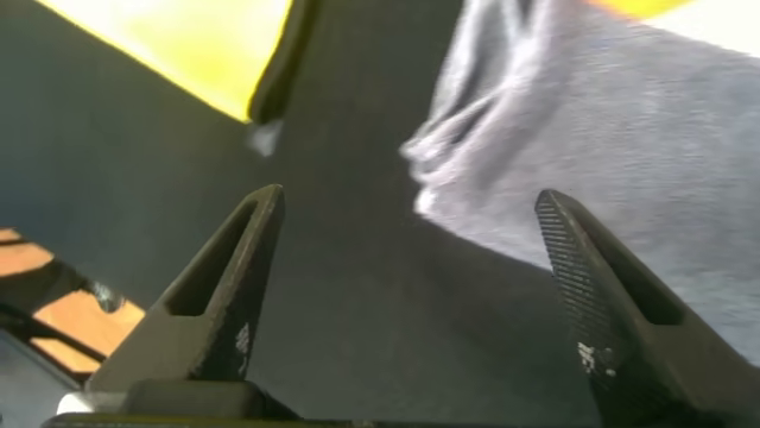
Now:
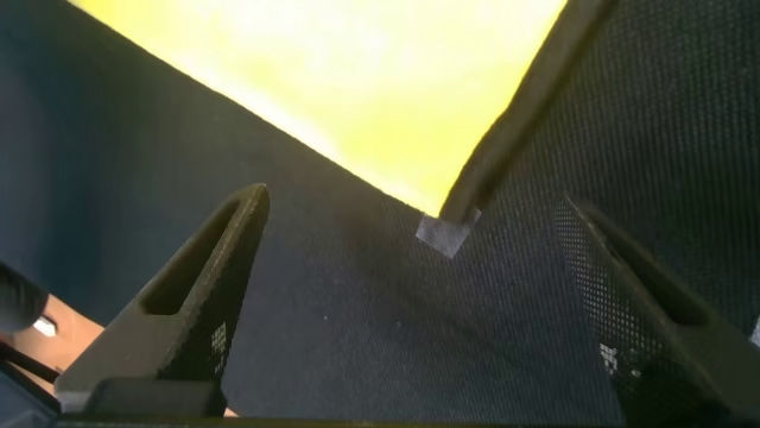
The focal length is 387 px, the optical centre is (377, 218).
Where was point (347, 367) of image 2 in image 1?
hidden
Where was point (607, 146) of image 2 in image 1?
[341, 68]
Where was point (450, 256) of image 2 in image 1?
[267, 154]
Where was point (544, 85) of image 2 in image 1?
[298, 29]
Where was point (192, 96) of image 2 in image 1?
[102, 52]
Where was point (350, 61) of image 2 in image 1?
[188, 18]
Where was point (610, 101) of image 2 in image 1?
[338, 39]
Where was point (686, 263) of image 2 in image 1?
[394, 142]
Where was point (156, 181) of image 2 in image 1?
[80, 117]
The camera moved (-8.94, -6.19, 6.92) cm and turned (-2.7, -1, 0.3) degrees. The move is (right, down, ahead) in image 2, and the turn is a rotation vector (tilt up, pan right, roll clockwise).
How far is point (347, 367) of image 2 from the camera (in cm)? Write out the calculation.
In image 1: hidden, so can't triangulate
Estimated depth ≈ 19.0 cm
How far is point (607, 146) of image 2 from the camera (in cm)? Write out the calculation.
In image 1: (341, 68)
Lens distortion: small
With the camera's turn undone = (341, 68) rotated by (2.7, 1, -0.3) degrees = (346, 47)
Shift in x = 346 - 607 = -261 px
Pixels from centre = 346 - 377 = -31 px
Depth = (focal length · move right - pixels from centre · move ahead) / shift = (387 · (-8.94) - (-31) · 6.92) / (-261) = (-3459.78 - (-214.52)) / (-261) = -3245.26 / (-261) = 12.4 cm
